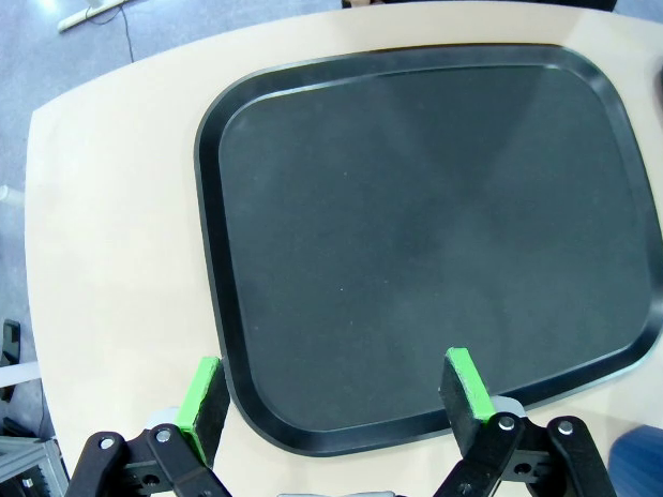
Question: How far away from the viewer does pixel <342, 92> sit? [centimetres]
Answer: 26.5 cm

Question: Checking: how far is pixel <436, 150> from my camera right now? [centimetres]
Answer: 25.8 cm

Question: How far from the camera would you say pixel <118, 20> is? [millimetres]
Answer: 1287 mm

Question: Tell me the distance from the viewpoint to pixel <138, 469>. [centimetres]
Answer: 8.2 cm

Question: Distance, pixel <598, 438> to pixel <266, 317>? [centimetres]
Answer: 27.8 cm

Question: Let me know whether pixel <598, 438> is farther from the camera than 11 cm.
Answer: yes

